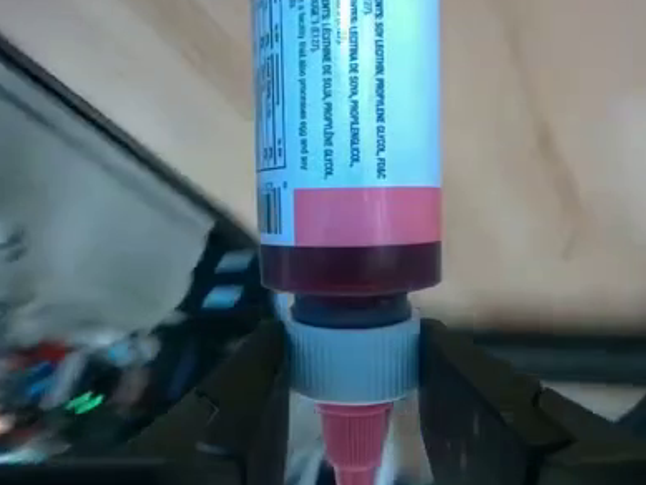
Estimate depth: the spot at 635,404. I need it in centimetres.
31.1 centimetres.
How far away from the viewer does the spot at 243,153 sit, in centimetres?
26.5 centimetres.
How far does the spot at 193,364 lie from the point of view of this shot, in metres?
0.554 metres.
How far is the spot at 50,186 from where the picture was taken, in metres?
2.354 metres.
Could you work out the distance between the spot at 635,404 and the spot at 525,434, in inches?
11.9 inches.
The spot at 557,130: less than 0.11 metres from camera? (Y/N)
N.
